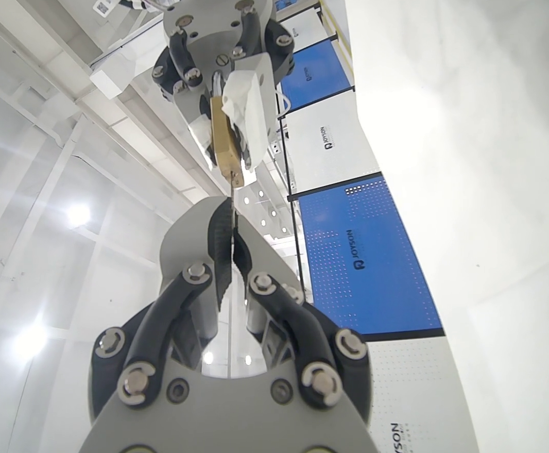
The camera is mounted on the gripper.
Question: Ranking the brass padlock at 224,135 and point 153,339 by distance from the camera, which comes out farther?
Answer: brass padlock at 224,135

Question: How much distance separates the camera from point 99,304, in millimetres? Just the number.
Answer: 3592

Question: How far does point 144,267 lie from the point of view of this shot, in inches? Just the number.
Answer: 178.7

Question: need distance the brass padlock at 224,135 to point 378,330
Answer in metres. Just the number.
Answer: 2.160

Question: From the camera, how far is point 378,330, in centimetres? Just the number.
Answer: 195.4

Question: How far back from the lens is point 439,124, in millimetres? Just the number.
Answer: 273

